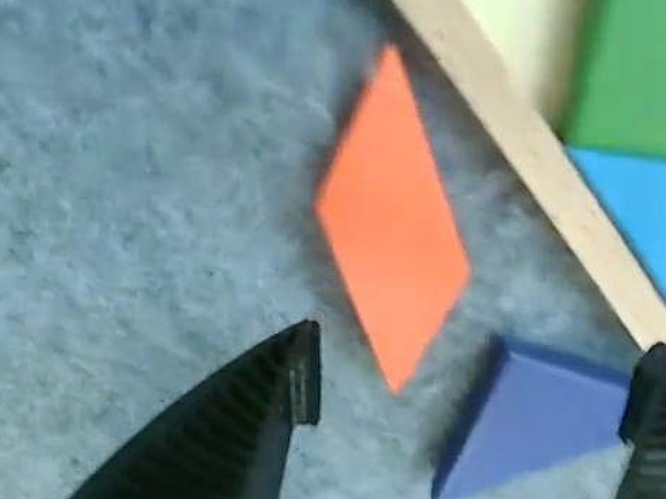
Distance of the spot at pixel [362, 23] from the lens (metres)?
0.120 m
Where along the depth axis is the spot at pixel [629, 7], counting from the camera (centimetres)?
10.7 cm
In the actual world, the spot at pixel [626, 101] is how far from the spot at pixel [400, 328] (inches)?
2.5 in
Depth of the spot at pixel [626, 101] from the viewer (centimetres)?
11.4 cm
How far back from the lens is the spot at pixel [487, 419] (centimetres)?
14.6 cm
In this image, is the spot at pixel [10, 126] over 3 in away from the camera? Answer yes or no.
yes
